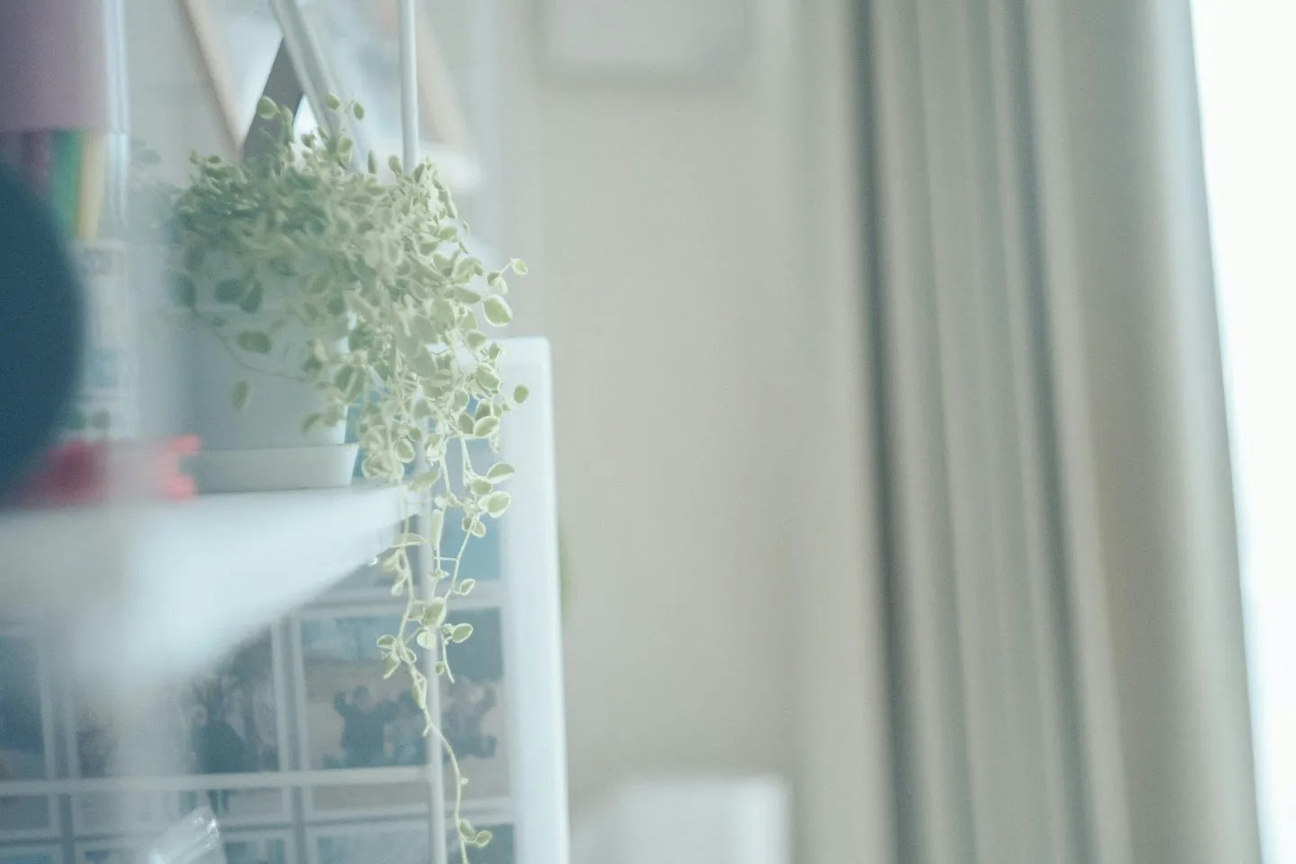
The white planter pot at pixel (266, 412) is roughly 11.1 centimeters across.
